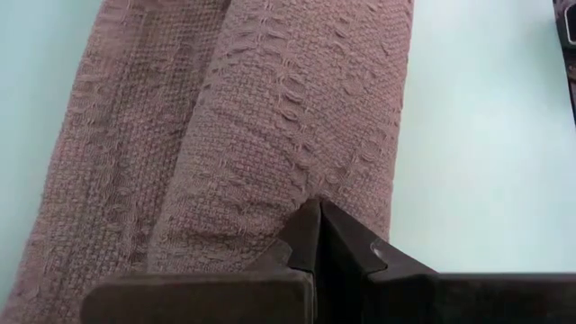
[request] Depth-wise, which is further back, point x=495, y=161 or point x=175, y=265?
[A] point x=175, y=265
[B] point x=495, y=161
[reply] B
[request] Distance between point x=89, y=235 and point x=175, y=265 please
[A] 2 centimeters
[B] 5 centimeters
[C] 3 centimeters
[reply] B
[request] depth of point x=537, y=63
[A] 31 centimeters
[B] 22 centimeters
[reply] B
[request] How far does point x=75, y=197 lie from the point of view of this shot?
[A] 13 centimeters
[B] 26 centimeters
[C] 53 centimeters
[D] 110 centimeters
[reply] A
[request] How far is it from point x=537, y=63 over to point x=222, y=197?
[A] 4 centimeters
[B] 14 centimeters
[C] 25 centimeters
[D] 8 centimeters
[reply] C
